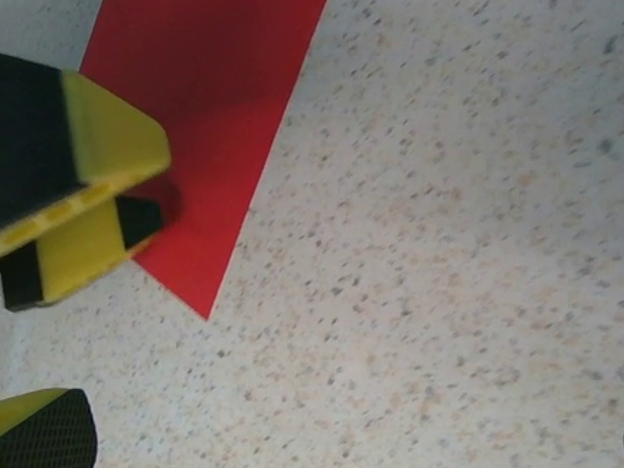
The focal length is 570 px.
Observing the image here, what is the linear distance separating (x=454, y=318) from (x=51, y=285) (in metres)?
0.18

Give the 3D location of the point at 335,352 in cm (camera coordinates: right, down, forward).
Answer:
(0.9, 4.6, 22.2)

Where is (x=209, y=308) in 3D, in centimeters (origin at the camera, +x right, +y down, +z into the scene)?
(-4.7, 3.5, 27.0)

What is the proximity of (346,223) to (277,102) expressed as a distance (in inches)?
2.73

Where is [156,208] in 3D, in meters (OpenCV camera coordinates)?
(-0.075, -0.013, 0.279)

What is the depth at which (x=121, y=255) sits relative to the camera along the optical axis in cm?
27.0

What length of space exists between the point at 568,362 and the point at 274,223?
0.432ft

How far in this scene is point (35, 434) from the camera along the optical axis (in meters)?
0.08

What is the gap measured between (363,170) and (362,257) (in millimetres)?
34

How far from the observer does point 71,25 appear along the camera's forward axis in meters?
0.39

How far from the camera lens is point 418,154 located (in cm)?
20.6

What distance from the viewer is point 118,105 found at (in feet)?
0.58

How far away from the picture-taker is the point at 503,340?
18.0 cm

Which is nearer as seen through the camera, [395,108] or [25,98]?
[25,98]

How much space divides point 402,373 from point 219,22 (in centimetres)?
19.5

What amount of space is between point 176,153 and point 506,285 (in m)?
0.19

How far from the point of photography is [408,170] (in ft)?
0.68

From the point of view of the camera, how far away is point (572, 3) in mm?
174

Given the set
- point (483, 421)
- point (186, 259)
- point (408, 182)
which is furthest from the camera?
point (186, 259)

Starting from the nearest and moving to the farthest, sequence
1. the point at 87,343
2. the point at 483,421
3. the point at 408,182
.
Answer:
the point at 483,421 < the point at 408,182 < the point at 87,343

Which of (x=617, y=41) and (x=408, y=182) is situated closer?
(x=617, y=41)

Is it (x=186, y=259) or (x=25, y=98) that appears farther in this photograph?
(x=186, y=259)

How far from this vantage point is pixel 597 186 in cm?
16.5
